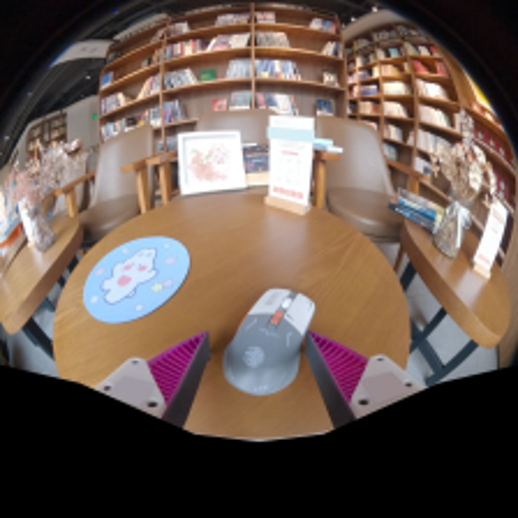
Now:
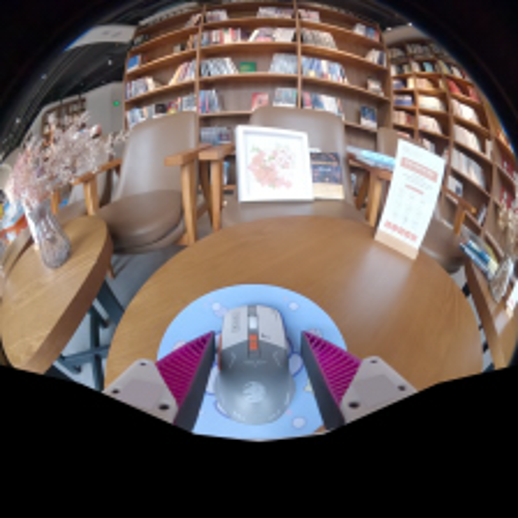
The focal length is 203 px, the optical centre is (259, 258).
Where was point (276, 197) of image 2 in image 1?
[212, 189]
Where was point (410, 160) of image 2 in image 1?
[283, 129]
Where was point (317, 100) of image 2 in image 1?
[271, 99]
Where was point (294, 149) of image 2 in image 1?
[229, 146]
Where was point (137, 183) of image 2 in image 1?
[108, 191]
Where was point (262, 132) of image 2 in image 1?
[199, 136]
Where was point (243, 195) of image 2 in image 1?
[184, 190]
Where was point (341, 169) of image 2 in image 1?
hidden
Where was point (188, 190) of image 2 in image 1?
[142, 191]
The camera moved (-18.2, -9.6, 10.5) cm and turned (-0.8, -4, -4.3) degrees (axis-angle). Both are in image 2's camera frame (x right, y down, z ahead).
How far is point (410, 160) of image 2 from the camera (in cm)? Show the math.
In image 1: (283, 129)
Lens distortion: too large to triangulate
Depth by eye: about 25.5 cm
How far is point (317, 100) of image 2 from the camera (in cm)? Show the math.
In image 1: (271, 99)
Lens distortion: too large to triangulate
Depth by eye: about 124.6 cm
